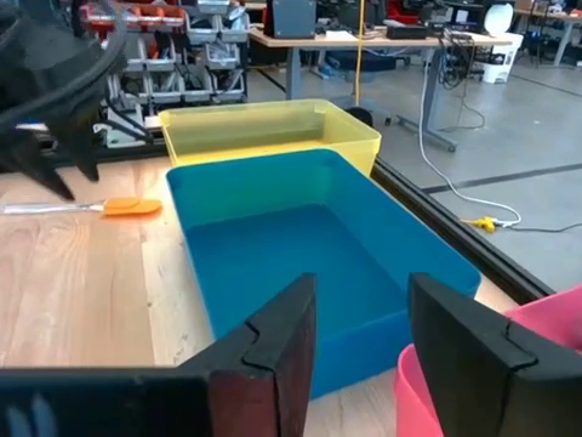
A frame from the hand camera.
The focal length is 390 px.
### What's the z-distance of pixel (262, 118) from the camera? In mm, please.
608 mm

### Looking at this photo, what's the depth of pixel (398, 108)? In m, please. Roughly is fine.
3.43 m

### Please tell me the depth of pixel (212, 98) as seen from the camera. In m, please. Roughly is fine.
2.17 m

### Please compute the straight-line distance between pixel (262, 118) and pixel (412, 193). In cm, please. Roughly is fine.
26 cm

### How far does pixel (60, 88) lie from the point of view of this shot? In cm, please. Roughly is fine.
28 cm

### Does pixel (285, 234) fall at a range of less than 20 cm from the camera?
No

